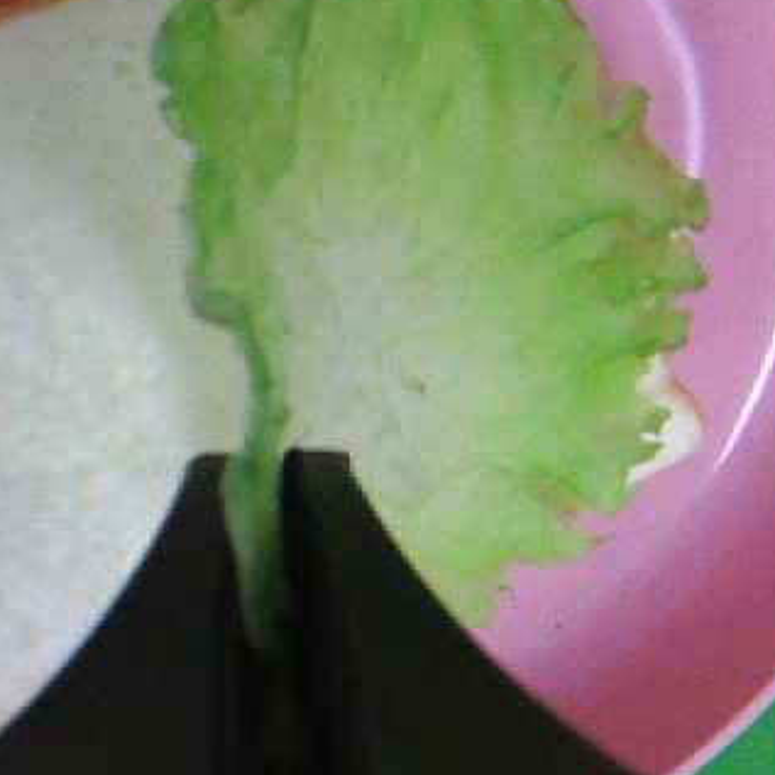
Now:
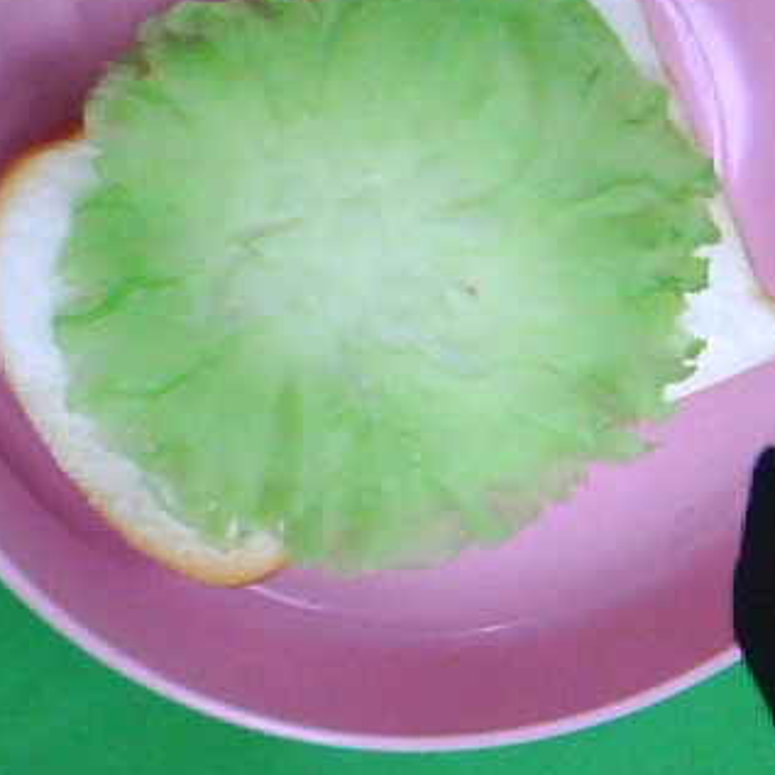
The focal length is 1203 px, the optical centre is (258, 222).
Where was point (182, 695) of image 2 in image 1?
out of view
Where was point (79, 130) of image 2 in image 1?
out of view
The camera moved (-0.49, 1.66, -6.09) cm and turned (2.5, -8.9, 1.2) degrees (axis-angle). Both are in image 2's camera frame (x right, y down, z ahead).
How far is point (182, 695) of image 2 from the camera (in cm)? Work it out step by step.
In image 1: out of view, so can't triangulate
Estimated depth ≈ 23.0 cm
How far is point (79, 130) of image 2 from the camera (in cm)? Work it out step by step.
In image 1: out of view, so can't triangulate
Estimated depth ≈ 20.9 cm
